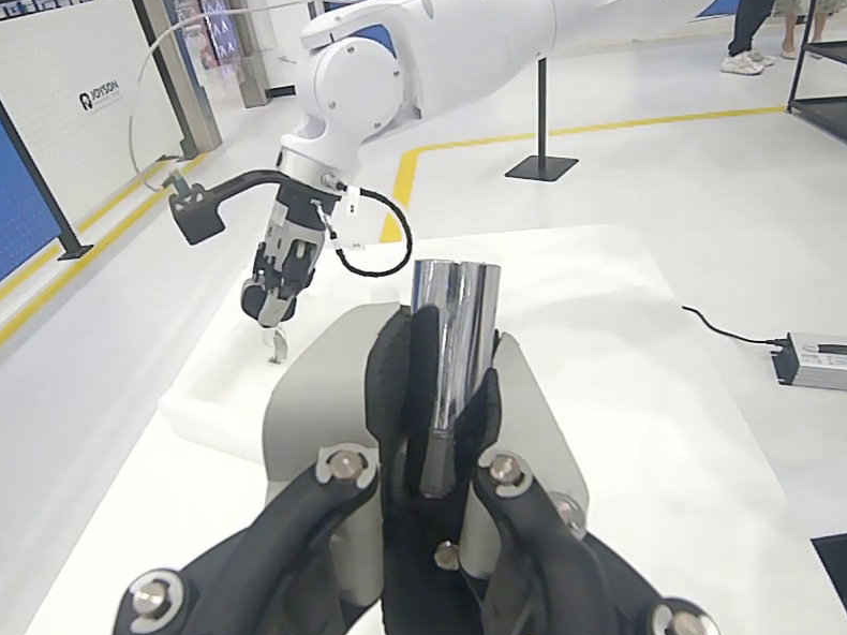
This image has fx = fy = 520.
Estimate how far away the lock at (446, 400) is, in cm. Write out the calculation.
Real span ≈ 5.3 cm
Endpoints: (438, 497), (458, 261)
Apparent span = sqrt((458 - 438)^2 + (497 - 261)^2) = 237 px
Distance = focal length * real span / apparent span = 520 * 5.3 / 237 = 11.6 cm
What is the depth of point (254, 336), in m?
0.606
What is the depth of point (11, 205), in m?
2.327
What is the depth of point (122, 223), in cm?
291.9
